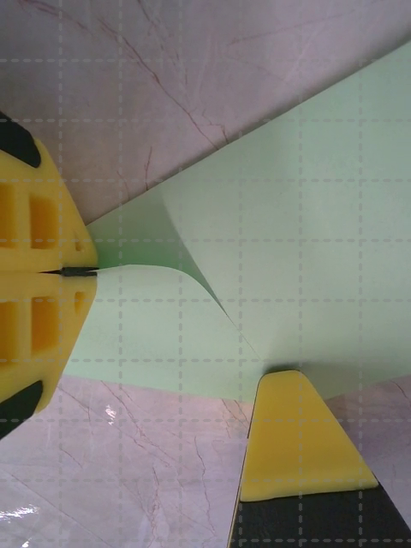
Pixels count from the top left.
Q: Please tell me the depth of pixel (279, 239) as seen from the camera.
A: 9.0 cm
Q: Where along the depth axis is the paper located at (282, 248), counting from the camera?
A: 9.2 cm
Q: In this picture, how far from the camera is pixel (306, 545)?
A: 7.8 cm
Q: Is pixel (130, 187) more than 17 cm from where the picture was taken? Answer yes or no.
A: no
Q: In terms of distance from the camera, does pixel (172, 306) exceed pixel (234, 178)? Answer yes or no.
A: yes
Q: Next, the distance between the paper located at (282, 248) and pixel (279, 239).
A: 0.3 cm
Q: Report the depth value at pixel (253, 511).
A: 8.3 cm
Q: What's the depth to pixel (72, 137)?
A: 7.7 cm
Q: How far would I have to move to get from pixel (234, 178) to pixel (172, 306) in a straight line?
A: 4.3 cm
